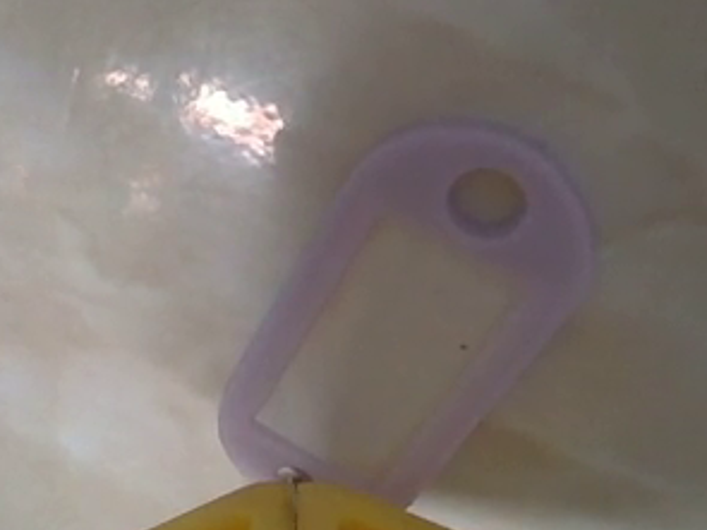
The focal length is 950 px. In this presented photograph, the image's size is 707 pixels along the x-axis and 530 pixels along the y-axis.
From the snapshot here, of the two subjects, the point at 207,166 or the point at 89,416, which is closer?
the point at 207,166

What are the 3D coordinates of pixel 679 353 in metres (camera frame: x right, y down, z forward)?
(0.028, 0.007, 0.084)

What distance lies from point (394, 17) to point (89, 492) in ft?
0.236

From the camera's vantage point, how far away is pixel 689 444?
89mm

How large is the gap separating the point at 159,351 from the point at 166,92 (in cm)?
3.0

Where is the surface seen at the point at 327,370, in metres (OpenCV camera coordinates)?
(-0.003, 0.010, 0.095)

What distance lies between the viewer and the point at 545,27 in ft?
0.233

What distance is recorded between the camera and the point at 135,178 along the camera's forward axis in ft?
0.288

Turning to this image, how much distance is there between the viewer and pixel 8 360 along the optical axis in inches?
4.18

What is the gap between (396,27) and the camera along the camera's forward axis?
74 millimetres

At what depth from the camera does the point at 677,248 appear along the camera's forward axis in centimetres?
7.9

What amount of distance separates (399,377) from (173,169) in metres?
0.030

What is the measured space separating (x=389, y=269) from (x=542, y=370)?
17mm

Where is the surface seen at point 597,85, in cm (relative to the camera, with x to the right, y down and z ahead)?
(1.9, -1.4, 7.3)

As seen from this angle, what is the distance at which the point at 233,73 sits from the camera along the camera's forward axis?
0.260 feet

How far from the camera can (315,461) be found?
103 mm

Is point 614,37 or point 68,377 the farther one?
point 68,377

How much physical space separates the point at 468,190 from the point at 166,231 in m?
0.030

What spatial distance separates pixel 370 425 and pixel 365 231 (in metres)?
0.023

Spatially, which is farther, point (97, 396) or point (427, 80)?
point (97, 396)

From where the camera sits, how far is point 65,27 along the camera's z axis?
0.265ft
